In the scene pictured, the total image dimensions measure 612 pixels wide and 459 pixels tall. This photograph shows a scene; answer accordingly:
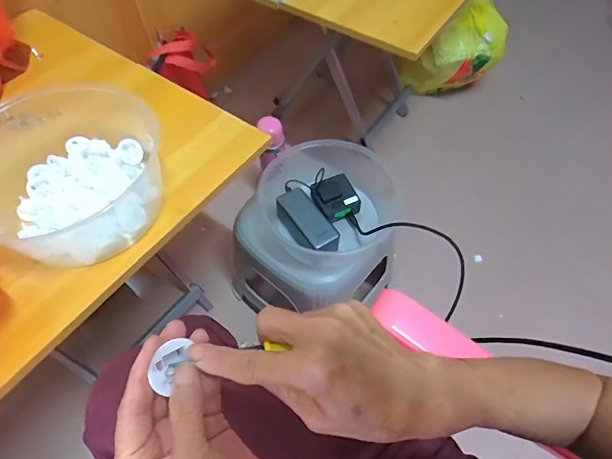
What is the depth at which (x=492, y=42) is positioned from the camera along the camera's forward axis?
1114 millimetres

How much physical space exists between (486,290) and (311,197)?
2.934 ft

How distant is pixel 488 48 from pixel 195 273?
1.03 meters

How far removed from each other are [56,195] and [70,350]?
2.003ft

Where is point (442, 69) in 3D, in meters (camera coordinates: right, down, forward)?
(0.406, -0.475, 1.171)

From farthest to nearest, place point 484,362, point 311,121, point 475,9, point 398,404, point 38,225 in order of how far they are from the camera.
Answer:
point 311,121 → point 475,9 → point 38,225 → point 484,362 → point 398,404

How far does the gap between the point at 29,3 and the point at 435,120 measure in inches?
46.76

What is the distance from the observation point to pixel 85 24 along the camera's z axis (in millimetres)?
982

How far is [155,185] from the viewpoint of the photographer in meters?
0.50

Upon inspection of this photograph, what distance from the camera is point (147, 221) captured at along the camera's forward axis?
0.48 metres

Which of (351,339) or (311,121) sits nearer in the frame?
(351,339)

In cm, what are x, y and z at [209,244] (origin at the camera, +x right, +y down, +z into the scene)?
(-25.9, 3.9, 105.4)

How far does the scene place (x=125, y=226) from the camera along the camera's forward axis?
0.47 m

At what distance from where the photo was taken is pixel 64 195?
50.0 cm

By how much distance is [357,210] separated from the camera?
72.1 centimetres

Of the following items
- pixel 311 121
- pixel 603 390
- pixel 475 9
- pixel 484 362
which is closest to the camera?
pixel 484 362

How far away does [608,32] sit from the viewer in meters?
1.58

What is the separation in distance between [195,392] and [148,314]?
887mm

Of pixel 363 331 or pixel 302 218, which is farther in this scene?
pixel 302 218

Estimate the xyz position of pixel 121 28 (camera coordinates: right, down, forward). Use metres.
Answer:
(-0.478, -0.522, 1.022)

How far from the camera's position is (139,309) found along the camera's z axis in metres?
1.02

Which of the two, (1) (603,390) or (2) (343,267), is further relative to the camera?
(2) (343,267)

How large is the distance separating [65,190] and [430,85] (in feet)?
3.53
